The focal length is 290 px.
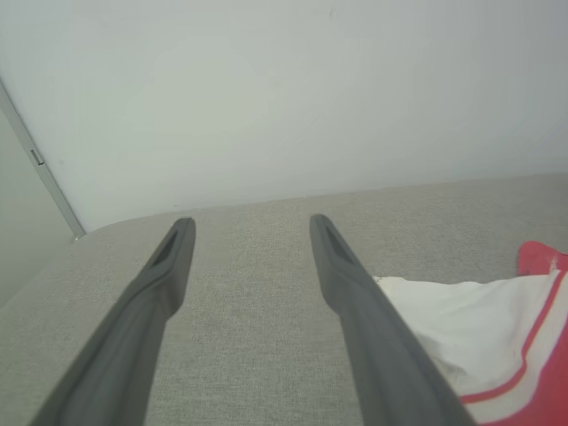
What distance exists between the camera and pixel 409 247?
30.8cm

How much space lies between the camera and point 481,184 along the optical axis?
0.411 metres

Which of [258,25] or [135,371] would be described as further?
[258,25]

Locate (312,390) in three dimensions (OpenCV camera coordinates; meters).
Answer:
(0.020, 0.121, 0.200)

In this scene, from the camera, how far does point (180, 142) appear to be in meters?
0.593

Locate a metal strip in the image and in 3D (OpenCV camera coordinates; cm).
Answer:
(19, 136), at (-56.7, -16.3, 56.5)

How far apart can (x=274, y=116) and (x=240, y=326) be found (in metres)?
0.422

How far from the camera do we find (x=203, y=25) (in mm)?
483

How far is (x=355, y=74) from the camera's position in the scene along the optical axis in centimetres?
51.6

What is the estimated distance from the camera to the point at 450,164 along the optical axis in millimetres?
593

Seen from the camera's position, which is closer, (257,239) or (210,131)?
(257,239)

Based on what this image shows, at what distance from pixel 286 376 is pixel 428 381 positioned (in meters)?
0.180

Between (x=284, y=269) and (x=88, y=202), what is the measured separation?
619 mm

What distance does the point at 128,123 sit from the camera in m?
0.577

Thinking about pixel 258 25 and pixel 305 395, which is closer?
pixel 305 395

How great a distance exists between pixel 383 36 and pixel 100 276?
0.568 m

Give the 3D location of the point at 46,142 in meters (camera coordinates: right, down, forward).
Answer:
(-0.535, -0.158, 0.604)

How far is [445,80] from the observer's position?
516mm
